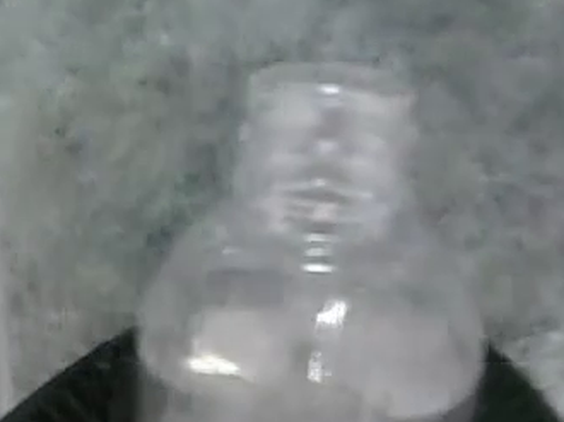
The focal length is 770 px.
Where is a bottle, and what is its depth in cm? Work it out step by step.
Position in the image: (310, 337)
Opposite edges: (138, 345), (482, 358)
Size in the image = √((482 − 138)² + (358 − 345)²) = 344 px
Actual size ≈ 5.1 cm
Distance = focal length × actual size ÷ size in the image = 770 × 5.1 ÷ 344 = 11.4 cm
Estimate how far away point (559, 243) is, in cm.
11.2
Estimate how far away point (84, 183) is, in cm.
11.0
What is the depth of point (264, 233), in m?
0.107
